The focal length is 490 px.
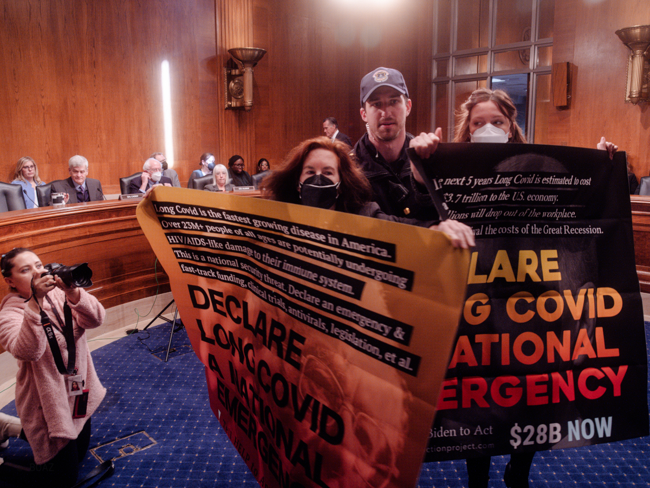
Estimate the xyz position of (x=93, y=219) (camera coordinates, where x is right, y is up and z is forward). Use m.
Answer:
(-1.93, 0.20, 4.10)

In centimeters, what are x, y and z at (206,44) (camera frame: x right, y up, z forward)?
(-189, 318, 782)

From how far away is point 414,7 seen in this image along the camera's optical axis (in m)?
9.97

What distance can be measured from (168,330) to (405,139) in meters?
3.40

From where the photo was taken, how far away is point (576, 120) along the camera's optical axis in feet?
25.5

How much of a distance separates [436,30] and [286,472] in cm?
1057

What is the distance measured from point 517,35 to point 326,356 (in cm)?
1013

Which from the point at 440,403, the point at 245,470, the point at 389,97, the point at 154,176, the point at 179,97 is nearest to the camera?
the point at 440,403

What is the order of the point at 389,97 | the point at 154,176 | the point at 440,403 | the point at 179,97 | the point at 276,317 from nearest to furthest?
the point at 276,317, the point at 440,403, the point at 389,97, the point at 154,176, the point at 179,97

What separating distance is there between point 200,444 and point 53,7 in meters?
5.73

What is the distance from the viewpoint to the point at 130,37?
6.79 meters

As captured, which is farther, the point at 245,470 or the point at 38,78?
the point at 38,78

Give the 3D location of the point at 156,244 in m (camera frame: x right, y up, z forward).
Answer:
(-0.46, 0.00, 1.34)

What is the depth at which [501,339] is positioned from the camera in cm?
128

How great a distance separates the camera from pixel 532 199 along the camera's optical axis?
50.2 inches

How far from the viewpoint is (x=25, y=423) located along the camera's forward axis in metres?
2.18

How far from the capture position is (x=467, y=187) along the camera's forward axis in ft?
3.97

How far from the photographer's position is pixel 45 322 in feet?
6.71

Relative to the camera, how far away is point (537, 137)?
952cm

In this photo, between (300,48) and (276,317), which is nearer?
(276,317)

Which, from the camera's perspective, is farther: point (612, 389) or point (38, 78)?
point (38, 78)

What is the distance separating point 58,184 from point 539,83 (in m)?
8.26

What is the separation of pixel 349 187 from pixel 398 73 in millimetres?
501
